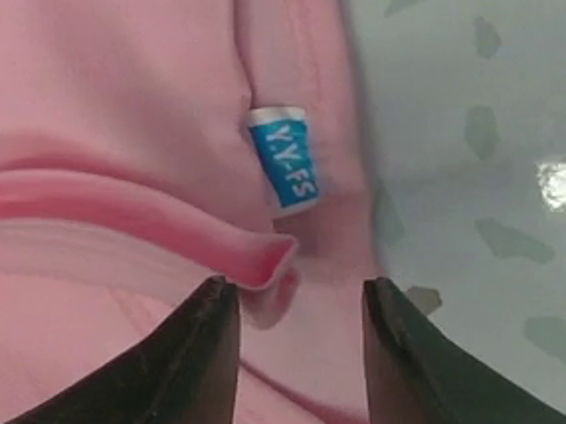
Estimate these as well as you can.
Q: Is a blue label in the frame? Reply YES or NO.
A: YES.
